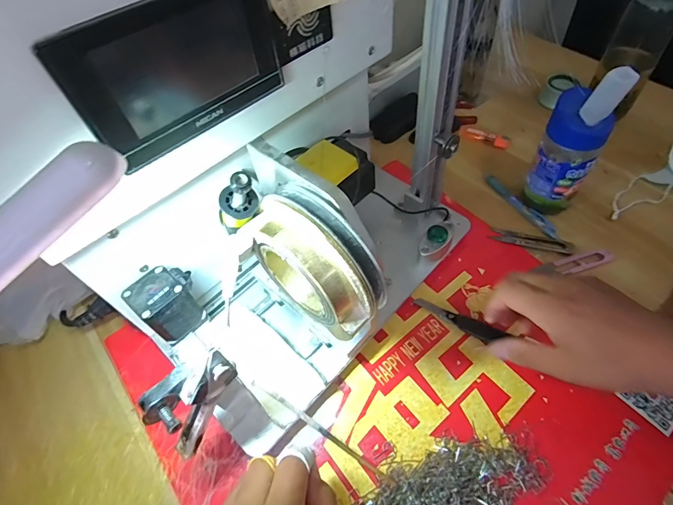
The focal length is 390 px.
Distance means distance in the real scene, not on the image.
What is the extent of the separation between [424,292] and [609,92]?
0.916 feet

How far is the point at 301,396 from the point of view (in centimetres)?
36.9

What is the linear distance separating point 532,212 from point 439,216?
0.418ft

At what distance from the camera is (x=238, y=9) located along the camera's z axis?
0.25 meters

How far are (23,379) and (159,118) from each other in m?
0.36

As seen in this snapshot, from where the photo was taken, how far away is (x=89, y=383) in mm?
429

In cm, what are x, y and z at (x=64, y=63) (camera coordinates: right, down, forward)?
(-13.8, -9.7, 20.6)

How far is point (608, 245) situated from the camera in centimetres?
45.4

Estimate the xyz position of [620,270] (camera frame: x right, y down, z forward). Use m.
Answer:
(0.334, 0.021, 0.428)

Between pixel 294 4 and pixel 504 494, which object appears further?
pixel 504 494

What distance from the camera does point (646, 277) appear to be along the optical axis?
1.381 ft

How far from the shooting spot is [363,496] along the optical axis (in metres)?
0.34

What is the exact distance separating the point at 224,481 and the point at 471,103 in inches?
24.49

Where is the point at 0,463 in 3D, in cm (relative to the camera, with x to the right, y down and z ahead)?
(-31.1, 19.6, 39.2)

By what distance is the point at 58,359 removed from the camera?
0.45 meters

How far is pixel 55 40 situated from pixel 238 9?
0.11m

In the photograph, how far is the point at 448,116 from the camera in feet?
1.23

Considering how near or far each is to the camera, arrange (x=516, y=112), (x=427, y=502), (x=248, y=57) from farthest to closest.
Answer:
1. (x=516, y=112)
2. (x=427, y=502)
3. (x=248, y=57)

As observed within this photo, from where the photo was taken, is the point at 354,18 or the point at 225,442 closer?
the point at 354,18

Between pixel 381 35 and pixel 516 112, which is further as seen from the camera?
pixel 516 112

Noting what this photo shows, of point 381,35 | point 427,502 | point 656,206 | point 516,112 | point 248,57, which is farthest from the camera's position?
point 516,112

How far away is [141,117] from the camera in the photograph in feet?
0.81

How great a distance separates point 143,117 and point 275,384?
0.25 meters
